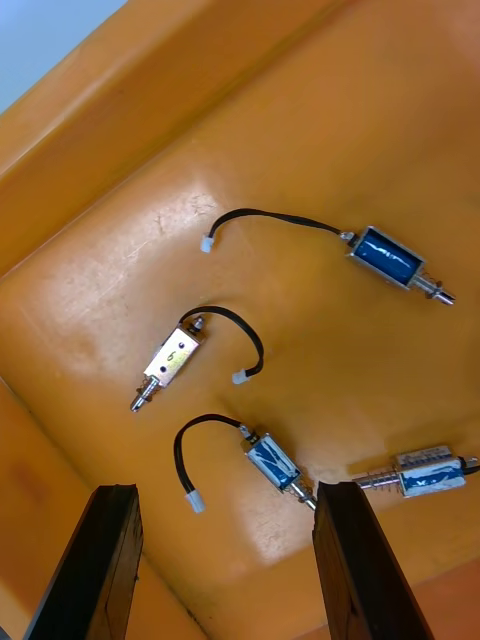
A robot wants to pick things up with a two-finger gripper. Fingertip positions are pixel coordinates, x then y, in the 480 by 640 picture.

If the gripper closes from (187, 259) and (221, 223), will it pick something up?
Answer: No

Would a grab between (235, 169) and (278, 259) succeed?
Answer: No

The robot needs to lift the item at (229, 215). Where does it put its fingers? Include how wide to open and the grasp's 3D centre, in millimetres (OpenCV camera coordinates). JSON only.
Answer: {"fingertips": [[216, 191], [246, 247]], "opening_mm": 30, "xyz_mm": [1, -42, 184]}

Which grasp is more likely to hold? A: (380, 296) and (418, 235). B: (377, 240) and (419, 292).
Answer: A

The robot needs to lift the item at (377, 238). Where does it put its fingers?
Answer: [[370, 298], [420, 229]]

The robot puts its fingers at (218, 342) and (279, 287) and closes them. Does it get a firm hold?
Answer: No

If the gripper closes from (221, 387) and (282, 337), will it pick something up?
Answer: Yes

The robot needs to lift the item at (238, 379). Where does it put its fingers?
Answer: [[149, 321], [249, 406]]

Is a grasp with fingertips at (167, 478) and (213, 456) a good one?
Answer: Yes

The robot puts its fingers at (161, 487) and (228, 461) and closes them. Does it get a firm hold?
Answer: Yes

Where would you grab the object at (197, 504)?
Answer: [[167, 476], [211, 455]]

